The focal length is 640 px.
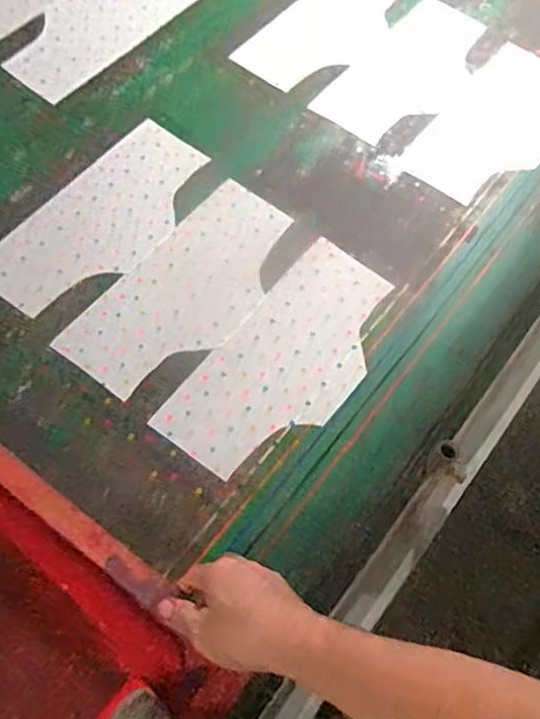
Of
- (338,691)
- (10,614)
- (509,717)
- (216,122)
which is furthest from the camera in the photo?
(216,122)

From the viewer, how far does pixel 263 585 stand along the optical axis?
1.710 feet

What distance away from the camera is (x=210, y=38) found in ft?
3.19

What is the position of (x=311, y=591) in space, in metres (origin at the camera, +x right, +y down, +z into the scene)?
(0.043, 0.234, 0.646)

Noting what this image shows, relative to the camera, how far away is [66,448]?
68.7 cm

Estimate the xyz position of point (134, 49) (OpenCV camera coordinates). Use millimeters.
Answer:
(-198, -459, 968)

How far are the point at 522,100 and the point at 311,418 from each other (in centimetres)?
58.7

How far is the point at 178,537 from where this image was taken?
64.4 cm

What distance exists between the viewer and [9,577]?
2.166 feet

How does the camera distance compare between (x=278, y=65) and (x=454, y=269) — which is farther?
(x=278, y=65)

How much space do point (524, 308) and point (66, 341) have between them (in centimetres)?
54.2

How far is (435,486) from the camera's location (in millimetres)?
653

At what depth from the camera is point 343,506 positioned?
677 millimetres

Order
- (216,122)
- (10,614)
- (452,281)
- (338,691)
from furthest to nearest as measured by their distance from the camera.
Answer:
(216,122) → (452,281) → (10,614) → (338,691)

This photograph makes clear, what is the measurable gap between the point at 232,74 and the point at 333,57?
15.5 centimetres

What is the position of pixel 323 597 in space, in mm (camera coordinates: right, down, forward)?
(55, 241, 647)

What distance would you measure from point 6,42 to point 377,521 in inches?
34.61

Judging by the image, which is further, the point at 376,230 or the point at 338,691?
the point at 376,230

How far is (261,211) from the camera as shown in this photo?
82.1 cm

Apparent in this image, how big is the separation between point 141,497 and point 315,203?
16.81 inches

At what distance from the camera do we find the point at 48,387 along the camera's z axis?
2.371ft

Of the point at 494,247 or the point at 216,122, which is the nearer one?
the point at 494,247

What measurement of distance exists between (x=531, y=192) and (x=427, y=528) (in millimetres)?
480
